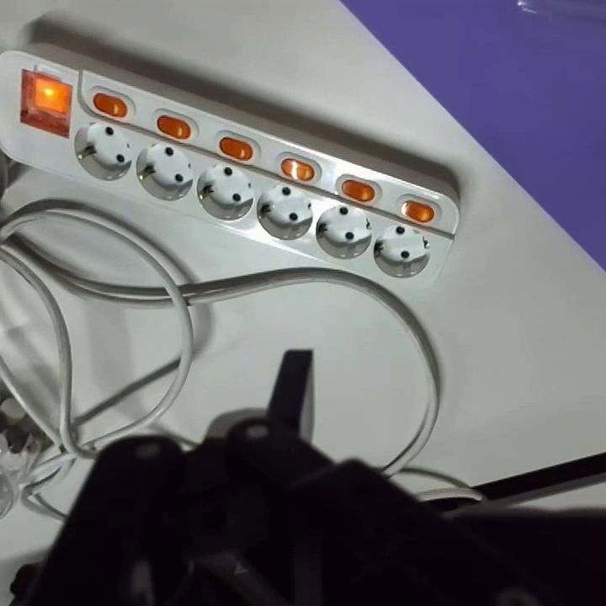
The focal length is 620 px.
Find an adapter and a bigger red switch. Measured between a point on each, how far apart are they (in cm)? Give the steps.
Adapter: at (200, 155), depth ≈ 40.4 cm
Bigger red switch: at (46, 103), depth ≈ 39.3 cm
Difference across the image ≈ 10.0 cm
Depth difference = 40.4 - 39.3 = 1.1 cm
Distance = sqrt(difference across the image^2 + depth difference^2) = sqrt(10.0^2 + 1.1^2) = 10.1 cm
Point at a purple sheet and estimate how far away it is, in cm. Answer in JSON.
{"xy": [583, 167], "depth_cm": 43.2}
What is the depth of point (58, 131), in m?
0.400
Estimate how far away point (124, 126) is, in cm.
39.8
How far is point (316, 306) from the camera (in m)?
0.502
